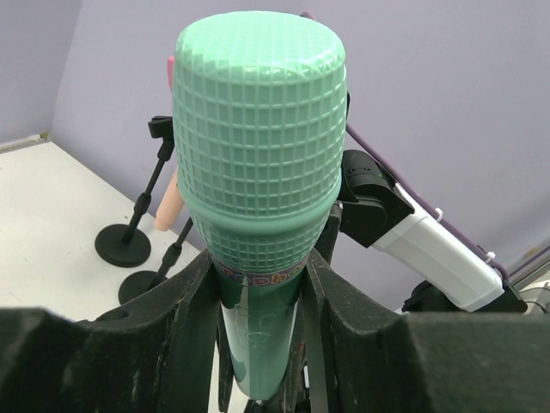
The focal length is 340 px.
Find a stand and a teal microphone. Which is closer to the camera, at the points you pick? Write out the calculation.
Stand: pixel (123, 245), depth ≈ 69.0 cm
Teal microphone: pixel (260, 94), depth ≈ 6.2 cm
Compare the depths: 6.2 < 69.0
Closer to the camera: teal microphone
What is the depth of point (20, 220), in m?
0.618
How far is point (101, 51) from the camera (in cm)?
72.2
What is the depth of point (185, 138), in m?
0.074
